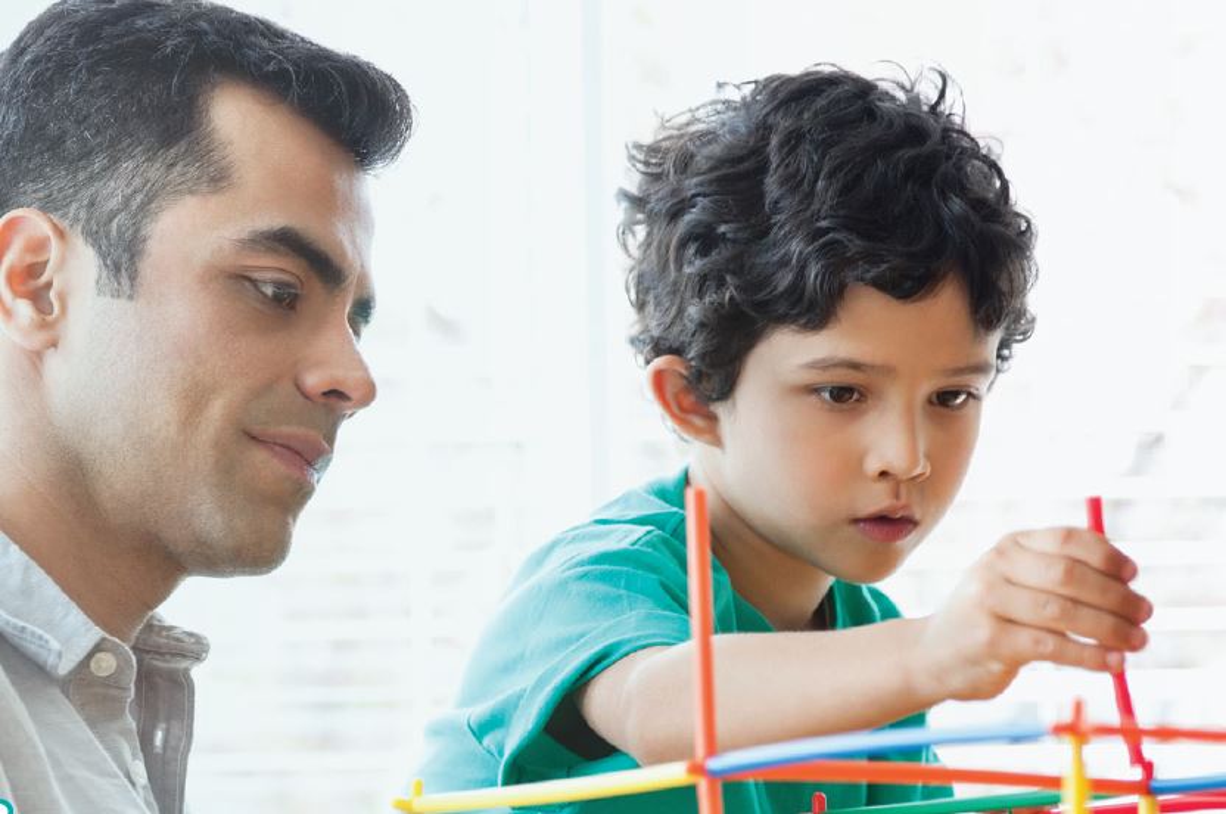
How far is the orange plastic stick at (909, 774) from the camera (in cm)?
116.4
